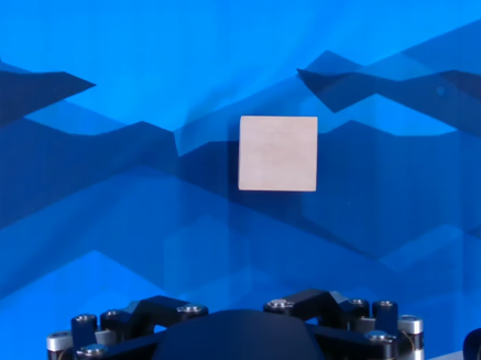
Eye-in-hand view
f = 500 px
In camera coordinates, the smaller block at x=276, y=138 has a depth of 391 millimetres.
A gripper closing on the smaller block at x=276, y=138 needs an opening of about 61 millimetres.
